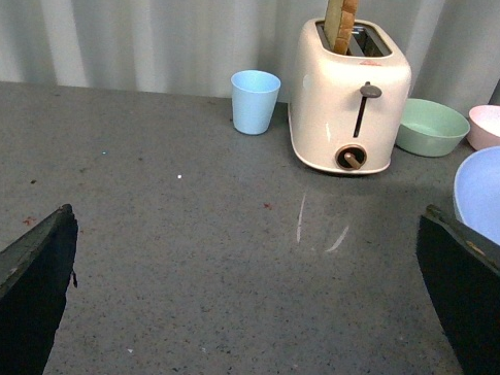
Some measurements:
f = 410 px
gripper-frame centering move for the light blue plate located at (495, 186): right: 0.290 m, down: 0.190 m
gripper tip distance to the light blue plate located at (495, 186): 0.433 m
